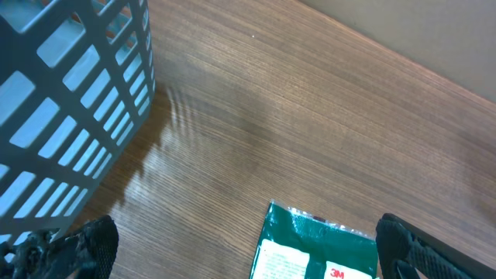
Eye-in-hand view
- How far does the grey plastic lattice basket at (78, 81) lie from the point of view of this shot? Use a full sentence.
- From the viewpoint of this photo, the grey plastic lattice basket at (78, 81) is 0.146 metres away.
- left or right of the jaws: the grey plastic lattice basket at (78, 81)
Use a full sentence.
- To center on the grey plastic lattice basket at (78, 81), the arm must translate left.
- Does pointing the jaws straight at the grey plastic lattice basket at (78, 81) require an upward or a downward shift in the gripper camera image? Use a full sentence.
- In the wrist camera image, pointing straight at the grey plastic lattice basket at (78, 81) requires the gripper to move up.
